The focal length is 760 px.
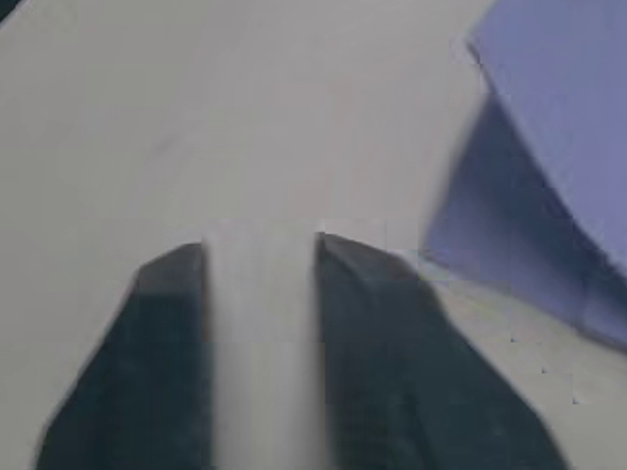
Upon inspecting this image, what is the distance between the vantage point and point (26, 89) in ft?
0.394

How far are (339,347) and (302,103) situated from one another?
1.85 inches

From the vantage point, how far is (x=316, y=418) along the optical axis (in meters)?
0.098

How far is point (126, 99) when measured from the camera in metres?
0.120

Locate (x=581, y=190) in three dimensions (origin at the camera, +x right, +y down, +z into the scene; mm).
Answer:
(34, -6, 103)

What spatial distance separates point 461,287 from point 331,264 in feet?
0.068

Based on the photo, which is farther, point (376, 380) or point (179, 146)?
point (179, 146)

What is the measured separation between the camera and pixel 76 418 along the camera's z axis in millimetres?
69

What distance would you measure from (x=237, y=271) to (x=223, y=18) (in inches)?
1.99

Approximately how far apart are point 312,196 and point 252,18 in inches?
1.51

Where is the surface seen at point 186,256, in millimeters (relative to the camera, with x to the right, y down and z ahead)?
(-17, 3, 103)

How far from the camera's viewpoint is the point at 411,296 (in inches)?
3.33

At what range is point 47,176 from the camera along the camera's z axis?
0.112 meters

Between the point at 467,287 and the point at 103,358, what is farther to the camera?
the point at 467,287

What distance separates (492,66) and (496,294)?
0.104 feet

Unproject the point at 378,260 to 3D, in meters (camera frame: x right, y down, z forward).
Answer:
(0.008, 0.003, 0.100)

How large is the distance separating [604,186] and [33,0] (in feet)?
0.320

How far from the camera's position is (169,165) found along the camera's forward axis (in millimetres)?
115

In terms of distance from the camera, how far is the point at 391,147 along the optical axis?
121 millimetres

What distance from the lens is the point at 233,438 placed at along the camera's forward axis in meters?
0.093
